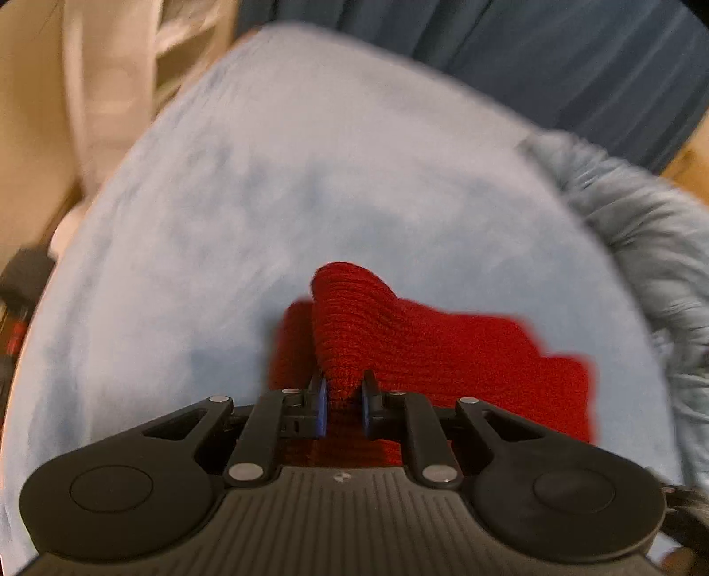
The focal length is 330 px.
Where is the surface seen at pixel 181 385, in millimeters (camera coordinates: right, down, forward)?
(-111, 61, 197)

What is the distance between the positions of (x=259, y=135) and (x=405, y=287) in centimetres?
26.8

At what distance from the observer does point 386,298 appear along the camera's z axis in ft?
0.608

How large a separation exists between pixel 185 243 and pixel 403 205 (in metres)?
0.263

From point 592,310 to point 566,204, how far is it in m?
0.376

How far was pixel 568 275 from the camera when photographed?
478 millimetres

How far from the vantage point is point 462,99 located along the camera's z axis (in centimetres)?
84.8

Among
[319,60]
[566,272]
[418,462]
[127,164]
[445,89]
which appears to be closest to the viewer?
[418,462]

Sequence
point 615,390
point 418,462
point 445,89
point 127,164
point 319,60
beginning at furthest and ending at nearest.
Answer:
1. point 445,89
2. point 319,60
3. point 615,390
4. point 127,164
5. point 418,462

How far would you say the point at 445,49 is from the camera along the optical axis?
85.7cm

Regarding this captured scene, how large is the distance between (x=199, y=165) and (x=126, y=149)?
1.859ft

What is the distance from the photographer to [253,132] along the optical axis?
38.1 cm

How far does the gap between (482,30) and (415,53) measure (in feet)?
0.852

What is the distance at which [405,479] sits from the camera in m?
0.059

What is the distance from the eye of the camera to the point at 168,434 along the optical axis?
73 mm

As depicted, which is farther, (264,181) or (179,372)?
(264,181)

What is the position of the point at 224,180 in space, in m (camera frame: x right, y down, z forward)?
(-0.125, -0.118, 0.311)

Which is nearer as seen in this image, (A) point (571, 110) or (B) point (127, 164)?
(B) point (127, 164)

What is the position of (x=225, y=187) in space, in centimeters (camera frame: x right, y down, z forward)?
(-12.3, -10.9, 30.7)

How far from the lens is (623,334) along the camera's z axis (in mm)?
463

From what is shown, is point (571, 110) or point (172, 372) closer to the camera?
point (172, 372)

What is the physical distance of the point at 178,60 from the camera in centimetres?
65.6

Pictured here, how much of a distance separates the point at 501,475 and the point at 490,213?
496 millimetres
